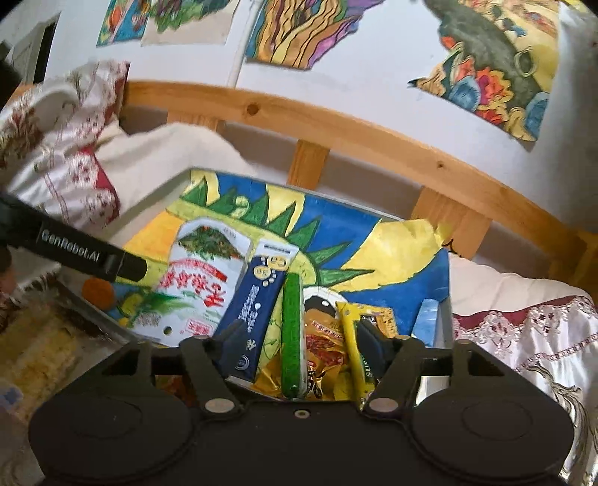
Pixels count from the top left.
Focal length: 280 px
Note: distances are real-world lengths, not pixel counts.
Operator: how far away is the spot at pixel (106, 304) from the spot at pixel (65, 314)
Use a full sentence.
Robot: distance from the spot at pixel (65, 314) to the spot at pixel (106, 304) is roughly 4.6 cm
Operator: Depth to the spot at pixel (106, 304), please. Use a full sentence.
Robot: The distance between the lens and the spot at pixel (106, 304) is 21.1 cm.
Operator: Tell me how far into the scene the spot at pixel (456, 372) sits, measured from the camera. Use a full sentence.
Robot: Seen from the camera, the spot at pixel (456, 372) lies at a depth of 6.6 cm.
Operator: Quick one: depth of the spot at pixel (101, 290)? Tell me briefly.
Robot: The depth of the spot at pixel (101, 290) is 21.5 cm.
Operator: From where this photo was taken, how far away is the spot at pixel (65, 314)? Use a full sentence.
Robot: Measured from the camera, the spot at pixel (65, 314) is 16.8 cm away.
